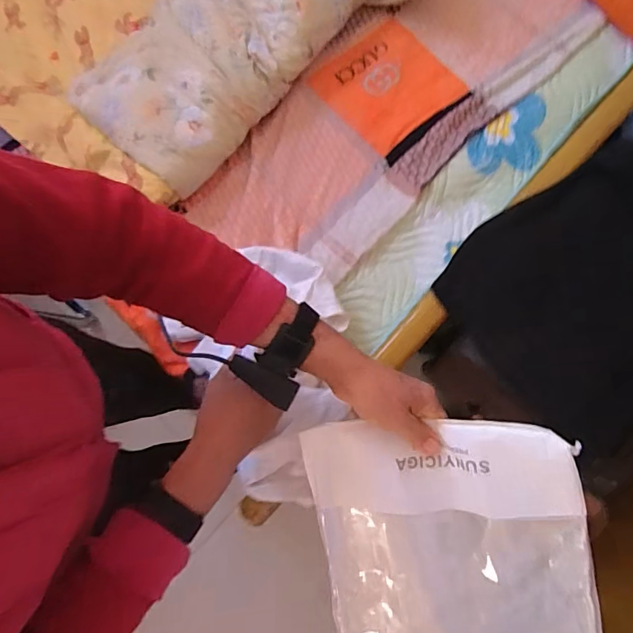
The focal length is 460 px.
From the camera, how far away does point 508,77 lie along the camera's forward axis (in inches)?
34.00

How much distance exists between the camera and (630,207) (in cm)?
56.4

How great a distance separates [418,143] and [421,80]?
125 mm

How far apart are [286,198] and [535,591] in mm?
699

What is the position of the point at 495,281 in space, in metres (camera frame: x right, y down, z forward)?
(0.253, -0.052, 0.615)

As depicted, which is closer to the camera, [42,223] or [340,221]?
[42,223]

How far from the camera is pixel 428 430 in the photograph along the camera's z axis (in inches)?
18.29

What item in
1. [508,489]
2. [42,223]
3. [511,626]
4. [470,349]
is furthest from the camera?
[470,349]

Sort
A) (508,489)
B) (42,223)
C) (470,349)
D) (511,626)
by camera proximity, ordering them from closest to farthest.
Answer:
(42,223) → (508,489) → (511,626) → (470,349)

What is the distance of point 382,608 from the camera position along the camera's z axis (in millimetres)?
516

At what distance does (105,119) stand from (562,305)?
841mm

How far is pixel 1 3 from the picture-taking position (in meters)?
0.988

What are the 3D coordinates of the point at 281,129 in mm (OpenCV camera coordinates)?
(-62, -360, 872)

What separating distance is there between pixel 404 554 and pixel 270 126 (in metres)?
0.743

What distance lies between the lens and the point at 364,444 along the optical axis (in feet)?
1.557

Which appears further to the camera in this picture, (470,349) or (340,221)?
(340,221)

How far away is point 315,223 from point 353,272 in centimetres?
11.4

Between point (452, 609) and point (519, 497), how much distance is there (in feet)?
0.503

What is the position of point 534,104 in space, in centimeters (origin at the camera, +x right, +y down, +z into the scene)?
(42.7, -41.4, 83.0)

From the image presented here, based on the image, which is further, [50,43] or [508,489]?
[50,43]

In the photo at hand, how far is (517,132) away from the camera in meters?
0.833

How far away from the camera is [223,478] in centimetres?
46.3

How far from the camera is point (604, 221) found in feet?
1.895
